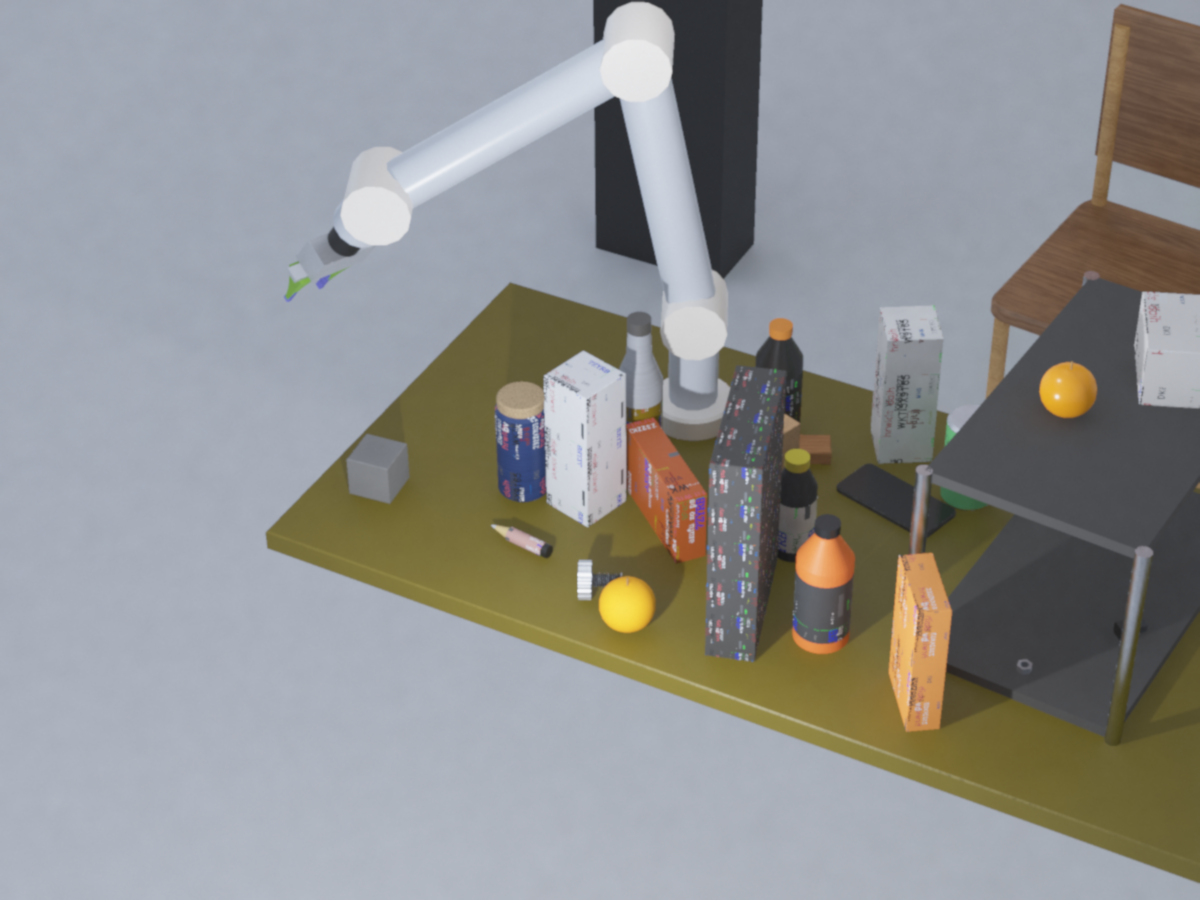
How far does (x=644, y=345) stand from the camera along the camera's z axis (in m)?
3.07

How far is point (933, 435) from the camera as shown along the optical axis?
10.434 ft

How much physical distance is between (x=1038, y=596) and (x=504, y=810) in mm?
1284

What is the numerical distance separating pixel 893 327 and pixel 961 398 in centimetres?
176.9

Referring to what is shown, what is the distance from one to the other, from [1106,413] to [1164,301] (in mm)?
153

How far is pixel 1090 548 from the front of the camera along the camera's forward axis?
3051 mm

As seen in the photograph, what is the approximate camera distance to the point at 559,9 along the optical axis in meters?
6.07

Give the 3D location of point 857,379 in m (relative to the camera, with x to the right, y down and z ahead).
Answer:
(0.502, -0.137, 4.892)

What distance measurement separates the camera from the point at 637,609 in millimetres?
2921

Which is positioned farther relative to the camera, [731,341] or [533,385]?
[731,341]

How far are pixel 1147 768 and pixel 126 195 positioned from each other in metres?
3.24

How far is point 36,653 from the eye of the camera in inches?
169.14

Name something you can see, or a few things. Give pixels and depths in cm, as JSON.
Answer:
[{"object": "bottle", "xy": [796, 504], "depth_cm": 299.9}]

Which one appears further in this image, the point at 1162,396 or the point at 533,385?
the point at 533,385

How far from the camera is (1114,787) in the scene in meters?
2.76

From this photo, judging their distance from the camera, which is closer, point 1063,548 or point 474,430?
point 1063,548

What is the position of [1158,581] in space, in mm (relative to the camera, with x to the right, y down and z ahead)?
(668, 157, 3003)

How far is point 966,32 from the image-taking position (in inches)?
234.97
